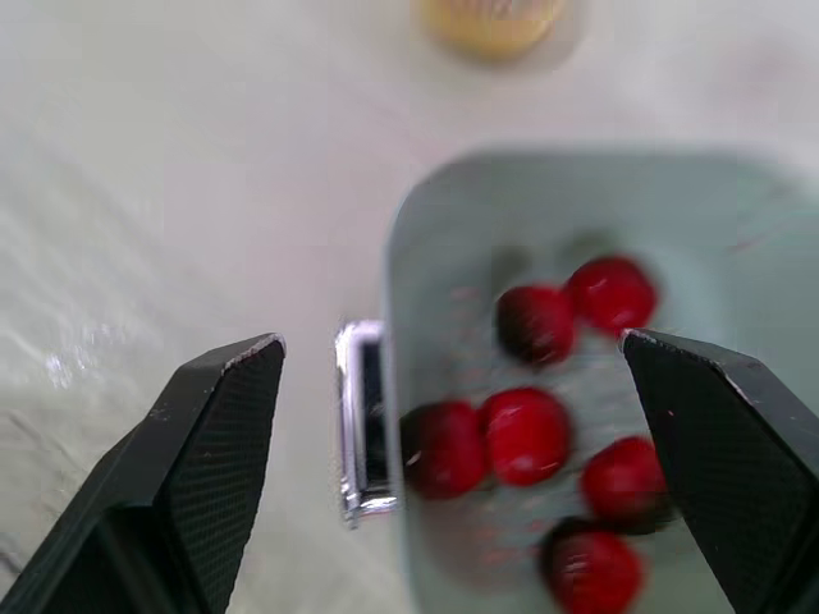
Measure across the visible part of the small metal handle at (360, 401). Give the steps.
Actual span ≈ 4.8 cm
Opposite edges: (355, 321), (369, 513)
Span in the image = √((369 − 355)² + (513 − 321)²) = 193 px
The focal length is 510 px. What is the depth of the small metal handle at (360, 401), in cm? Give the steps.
Distance = focal length × actual span ÷ span in the image = 510 × 4.8 ÷ 193 = 12.7 cm
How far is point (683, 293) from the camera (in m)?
0.206
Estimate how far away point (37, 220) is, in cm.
18.8
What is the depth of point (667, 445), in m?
0.088
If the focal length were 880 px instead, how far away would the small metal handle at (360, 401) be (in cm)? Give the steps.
Distance = focal length × actual span ÷ span in the image = 880 × 4.8 ÷ 193 = 21.9 cm
